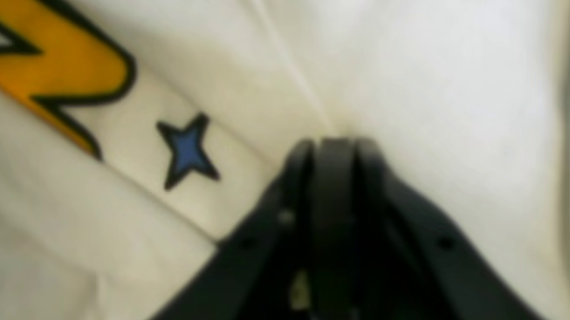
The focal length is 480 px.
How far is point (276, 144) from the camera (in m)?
0.14
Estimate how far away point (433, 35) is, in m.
0.13
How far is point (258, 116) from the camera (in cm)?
14.1
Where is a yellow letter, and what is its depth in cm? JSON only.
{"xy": [52, 71], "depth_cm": 15.6}
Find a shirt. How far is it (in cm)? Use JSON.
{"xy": [443, 60], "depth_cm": 12.7}
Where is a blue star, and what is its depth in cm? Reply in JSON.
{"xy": [185, 147], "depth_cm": 14.5}
